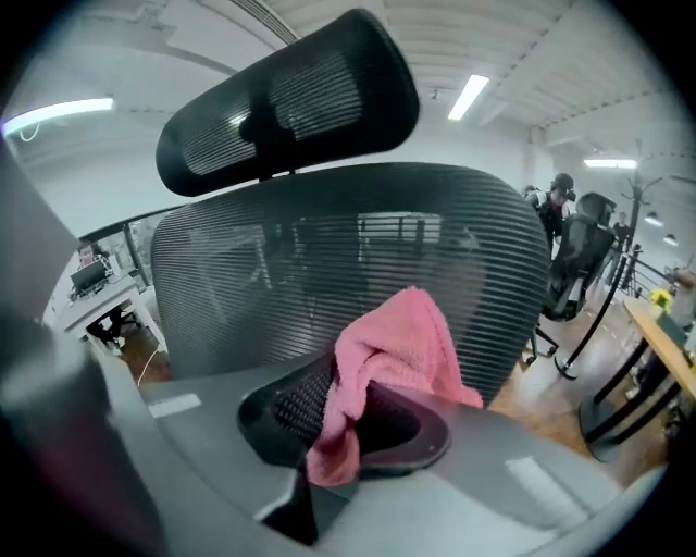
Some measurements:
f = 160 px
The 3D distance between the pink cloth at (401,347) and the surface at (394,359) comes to seven millimetres.
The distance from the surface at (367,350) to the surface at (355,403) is thirty-one millimetres.
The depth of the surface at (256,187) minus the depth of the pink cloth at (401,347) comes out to sixty-seven millimetres.
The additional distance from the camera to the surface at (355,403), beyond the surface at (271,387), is twenty-six millimetres.
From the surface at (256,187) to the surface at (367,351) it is one hundred eighty-three millimetres.
